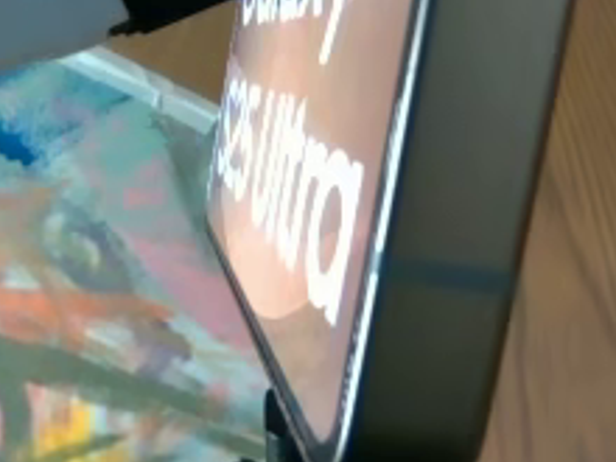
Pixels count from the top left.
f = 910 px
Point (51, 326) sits 111 cm from the camera.
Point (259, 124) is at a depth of 9 cm.
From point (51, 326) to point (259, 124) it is 108 cm.
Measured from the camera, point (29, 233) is 101 cm away.
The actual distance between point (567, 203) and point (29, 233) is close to 67 cm.
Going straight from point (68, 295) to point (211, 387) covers 23 cm.
